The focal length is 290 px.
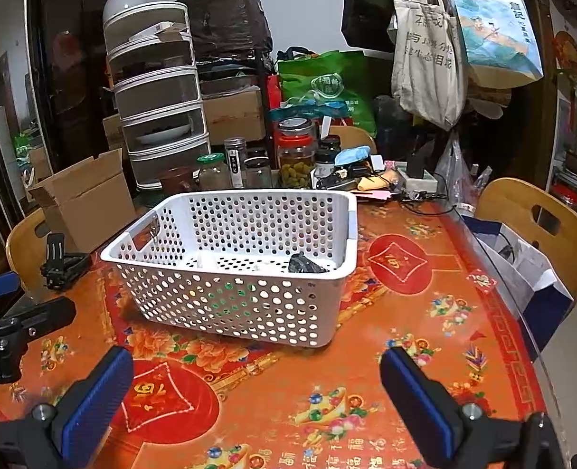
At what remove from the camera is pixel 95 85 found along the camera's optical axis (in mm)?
1037

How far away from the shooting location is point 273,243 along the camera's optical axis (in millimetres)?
470

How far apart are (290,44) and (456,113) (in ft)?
3.066

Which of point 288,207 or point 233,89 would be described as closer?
point 288,207

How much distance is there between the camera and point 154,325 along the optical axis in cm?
36.4

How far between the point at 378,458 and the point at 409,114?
1205 millimetres

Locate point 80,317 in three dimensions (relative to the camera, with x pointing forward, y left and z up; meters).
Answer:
(0.379, 0.342, -0.131)

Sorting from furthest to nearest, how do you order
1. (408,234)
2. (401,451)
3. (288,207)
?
(408,234) → (288,207) → (401,451)

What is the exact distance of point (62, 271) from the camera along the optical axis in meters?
0.440

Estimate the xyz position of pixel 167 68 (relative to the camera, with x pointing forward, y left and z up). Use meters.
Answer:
(0.603, 0.287, 0.426)

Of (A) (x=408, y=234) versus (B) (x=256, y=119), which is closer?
(A) (x=408, y=234)

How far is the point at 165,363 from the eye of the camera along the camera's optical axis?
30.6cm

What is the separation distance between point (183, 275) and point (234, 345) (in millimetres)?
114

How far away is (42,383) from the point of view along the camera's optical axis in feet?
0.837

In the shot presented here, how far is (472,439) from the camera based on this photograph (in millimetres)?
52

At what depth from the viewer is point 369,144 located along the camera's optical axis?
1053mm

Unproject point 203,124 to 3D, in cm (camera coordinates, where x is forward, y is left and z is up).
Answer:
(75.8, 23.1, 31.4)

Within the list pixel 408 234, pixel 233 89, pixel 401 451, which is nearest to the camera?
pixel 401 451

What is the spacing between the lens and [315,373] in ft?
0.957

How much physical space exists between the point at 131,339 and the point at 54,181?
0.409 metres

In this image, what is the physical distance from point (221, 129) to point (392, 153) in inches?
27.85

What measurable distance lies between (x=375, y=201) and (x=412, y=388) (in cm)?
62.3
